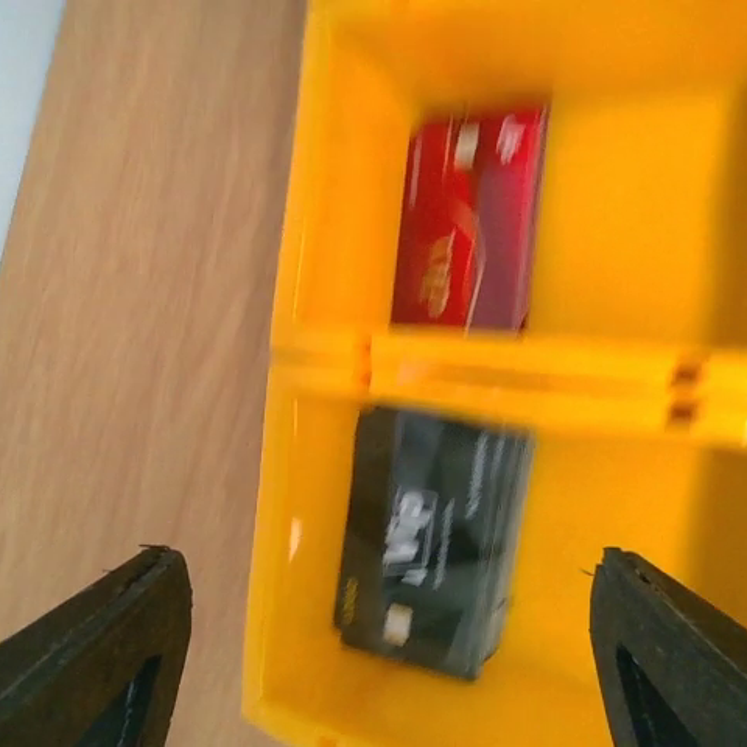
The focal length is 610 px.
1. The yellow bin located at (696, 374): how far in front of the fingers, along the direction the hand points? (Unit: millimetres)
58
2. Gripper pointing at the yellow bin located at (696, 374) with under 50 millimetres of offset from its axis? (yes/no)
no
